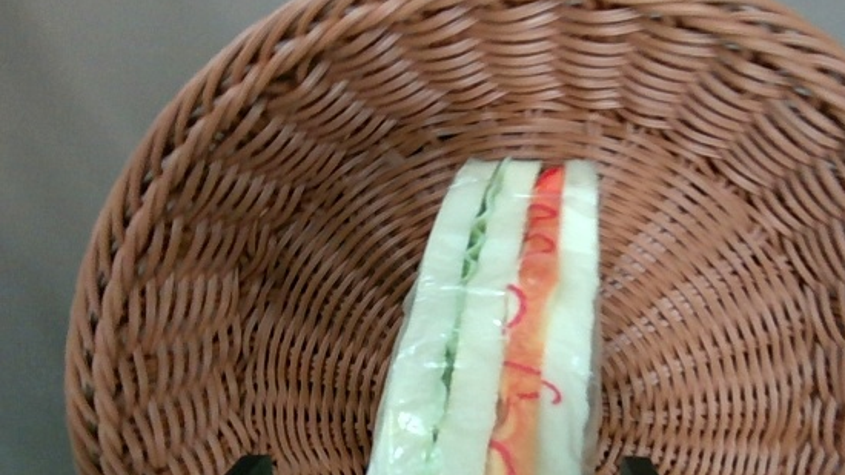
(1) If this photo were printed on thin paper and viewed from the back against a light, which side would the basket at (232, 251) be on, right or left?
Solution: Right.
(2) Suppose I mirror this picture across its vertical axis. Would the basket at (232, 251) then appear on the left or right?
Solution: Right.
